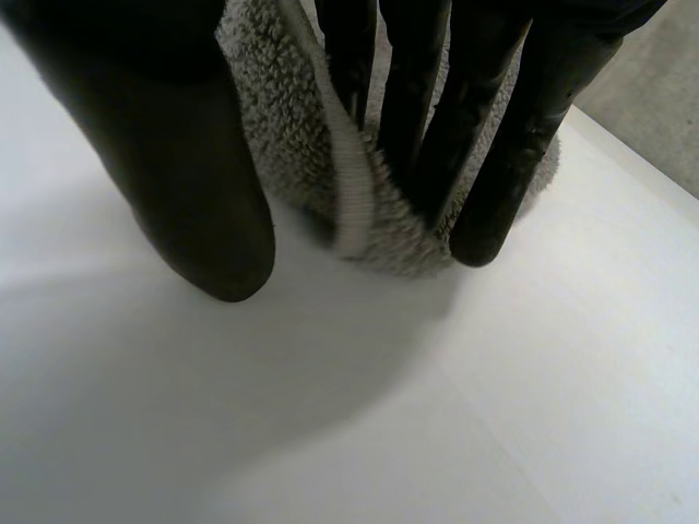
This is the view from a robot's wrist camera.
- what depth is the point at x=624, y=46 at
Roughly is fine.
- around 512 mm
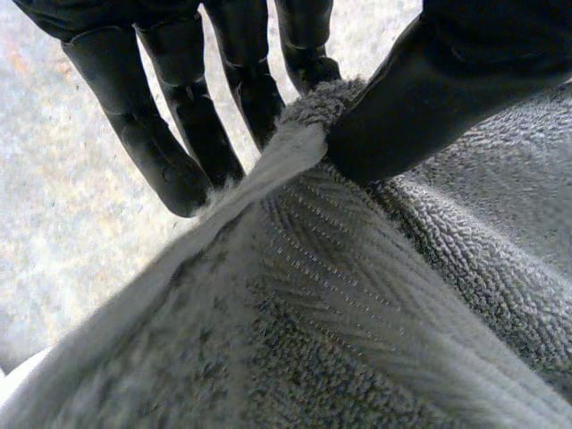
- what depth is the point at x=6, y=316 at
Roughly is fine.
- around 584 mm
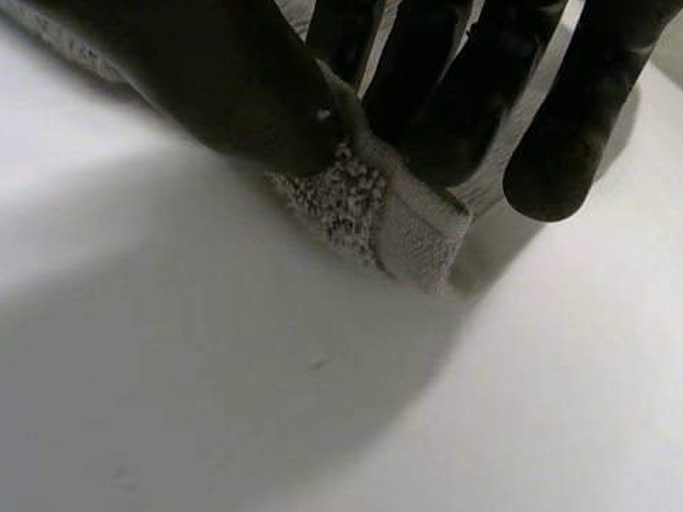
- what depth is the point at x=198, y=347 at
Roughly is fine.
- around 122 mm
